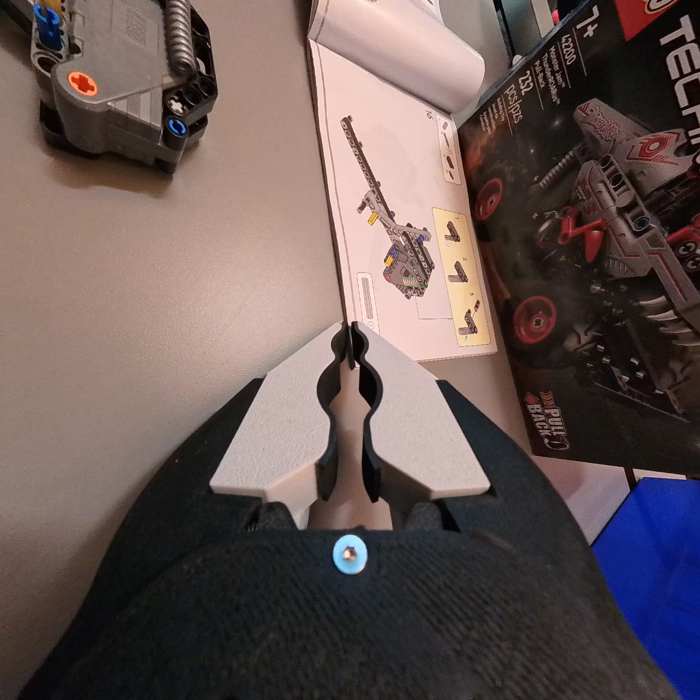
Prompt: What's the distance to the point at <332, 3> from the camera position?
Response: 163 millimetres

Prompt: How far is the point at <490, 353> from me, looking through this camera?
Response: 217 millimetres

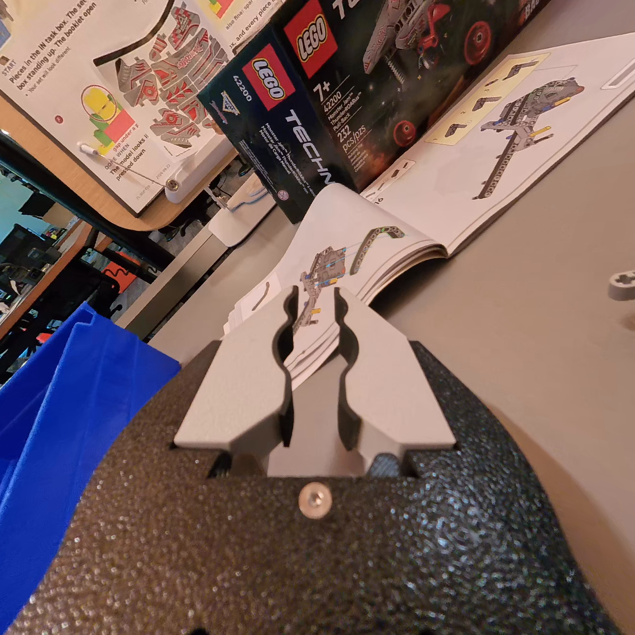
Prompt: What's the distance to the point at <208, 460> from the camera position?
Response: 60 millimetres

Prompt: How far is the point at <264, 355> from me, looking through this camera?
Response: 89 millimetres

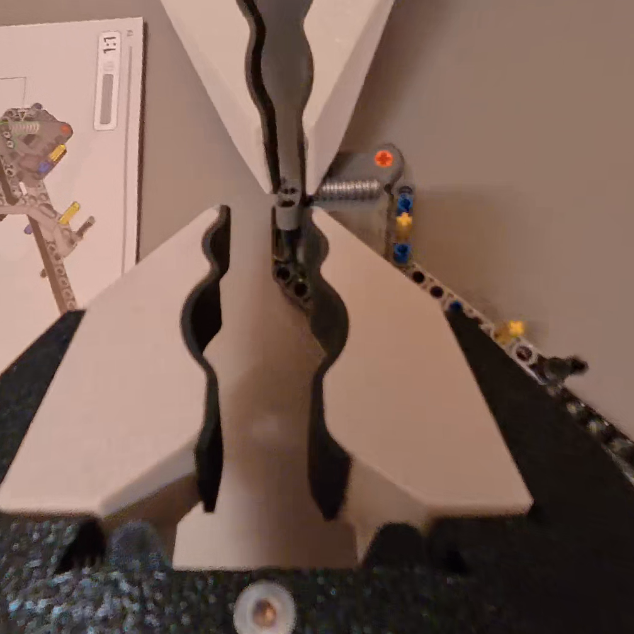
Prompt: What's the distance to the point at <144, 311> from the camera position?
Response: 93 millimetres

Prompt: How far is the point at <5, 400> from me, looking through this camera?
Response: 74 millimetres

